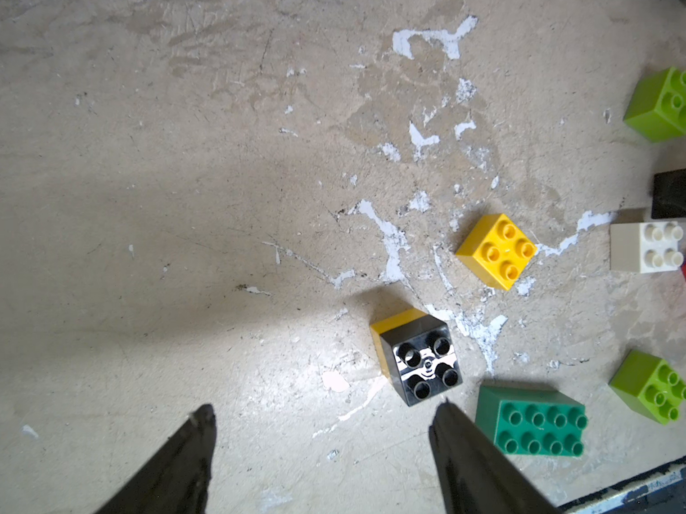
is pixel 39,305 nearer to camera compared to pixel 494,450 -> no
please estimate depth for pixel 484,385
No need to be exact. Reply in plain English. -> Estimated at 21 cm.
Tell me the distance from the camera to pixel 146,198. No need to be exact. Reply in plain English. -> 16 cm or so.
Please tell me the depth of pixel 224,359 as seen from the camera. No need to be exact. Reply in plain English. -> Somewhere near 17 cm.
